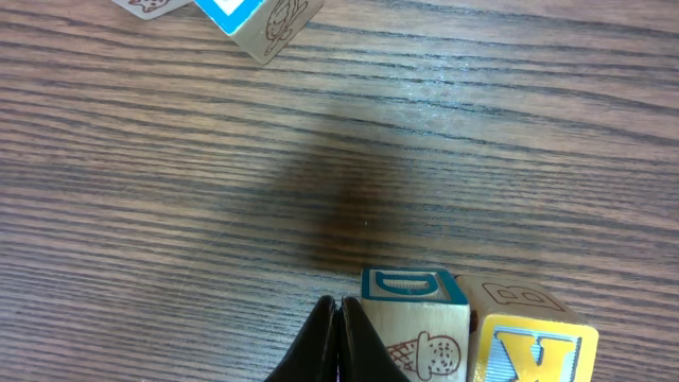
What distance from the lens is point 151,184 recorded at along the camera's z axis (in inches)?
5.01

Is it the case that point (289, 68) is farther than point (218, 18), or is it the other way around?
point (289, 68)

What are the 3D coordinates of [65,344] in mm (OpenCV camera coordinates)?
(-109, 62, 137)

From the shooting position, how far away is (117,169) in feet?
0.419

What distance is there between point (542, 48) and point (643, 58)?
3.1cm

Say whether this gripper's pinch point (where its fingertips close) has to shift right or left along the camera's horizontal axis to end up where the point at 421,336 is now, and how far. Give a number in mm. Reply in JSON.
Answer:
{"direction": "right", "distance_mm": 22}

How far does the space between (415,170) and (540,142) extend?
0.042m

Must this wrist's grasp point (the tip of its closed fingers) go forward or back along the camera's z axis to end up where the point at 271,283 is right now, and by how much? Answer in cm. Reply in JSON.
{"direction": "forward", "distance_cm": 3.2}

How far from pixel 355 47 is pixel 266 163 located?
0.166 ft

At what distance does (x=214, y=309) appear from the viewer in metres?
0.130

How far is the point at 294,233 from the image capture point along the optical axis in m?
0.124

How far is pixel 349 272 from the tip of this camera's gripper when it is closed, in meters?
0.030

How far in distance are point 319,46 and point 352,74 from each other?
0.049 feet

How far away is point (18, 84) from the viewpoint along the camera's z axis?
0.128m

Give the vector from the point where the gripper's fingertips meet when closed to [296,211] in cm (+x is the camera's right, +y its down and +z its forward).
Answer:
(-1.4, -2.7, 2.8)

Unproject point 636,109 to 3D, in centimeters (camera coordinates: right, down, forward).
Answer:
(9.7, -2.6, 11.0)

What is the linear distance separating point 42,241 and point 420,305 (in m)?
0.144

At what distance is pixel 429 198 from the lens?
0.389 ft

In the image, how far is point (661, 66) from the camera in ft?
0.355

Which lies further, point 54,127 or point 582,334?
point 54,127

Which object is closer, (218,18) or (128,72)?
(218,18)

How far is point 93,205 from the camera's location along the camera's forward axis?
0.130 meters

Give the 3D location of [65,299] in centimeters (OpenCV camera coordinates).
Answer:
(-10.7, 4.4, 13.5)

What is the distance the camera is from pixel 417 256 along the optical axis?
0.121 m
